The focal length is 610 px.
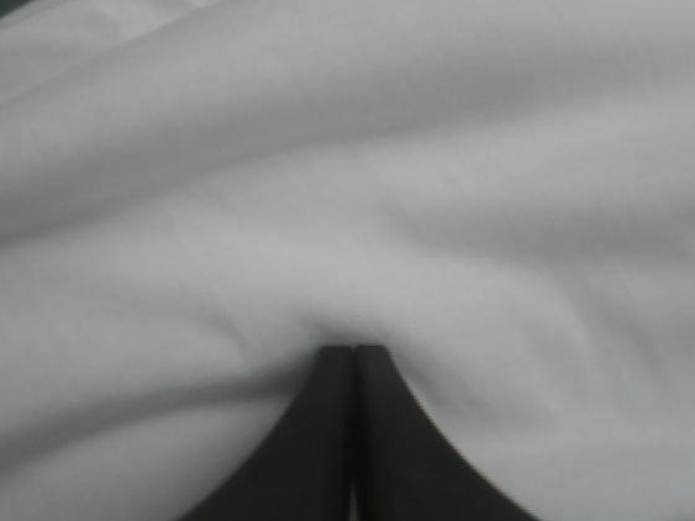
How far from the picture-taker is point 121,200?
11.3 cm

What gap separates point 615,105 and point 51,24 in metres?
0.120

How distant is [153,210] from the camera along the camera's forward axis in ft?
0.378

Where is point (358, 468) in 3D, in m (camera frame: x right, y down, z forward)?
(0.002, 0.034, 0.103)

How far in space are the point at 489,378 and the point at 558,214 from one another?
0.039 m

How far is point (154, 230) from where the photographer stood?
115 millimetres

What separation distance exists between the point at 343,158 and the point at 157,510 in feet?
0.248

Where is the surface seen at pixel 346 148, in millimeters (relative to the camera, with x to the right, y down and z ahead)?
(0, -23, 125)

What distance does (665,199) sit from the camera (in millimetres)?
140

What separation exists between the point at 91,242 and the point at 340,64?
58 millimetres

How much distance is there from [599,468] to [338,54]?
10.6 cm

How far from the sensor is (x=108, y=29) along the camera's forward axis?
0.112m

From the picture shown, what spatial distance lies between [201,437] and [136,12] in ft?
0.265

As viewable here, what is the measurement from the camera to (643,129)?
0.466 ft

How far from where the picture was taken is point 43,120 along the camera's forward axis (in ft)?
0.345

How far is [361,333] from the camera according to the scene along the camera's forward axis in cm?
12.2

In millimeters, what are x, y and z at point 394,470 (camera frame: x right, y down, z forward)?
(6, 26, 77)

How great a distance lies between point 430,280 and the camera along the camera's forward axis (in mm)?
128
